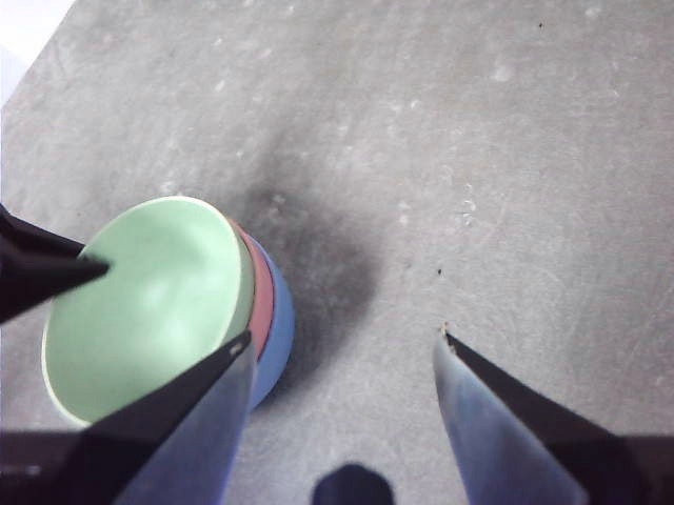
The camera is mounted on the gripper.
How far do I shift left or right to line up with the green bowl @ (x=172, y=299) (mm)?
Left by 126 mm.

After going 500 mm forward, am I still short of the green bowl? Yes or no?
No.

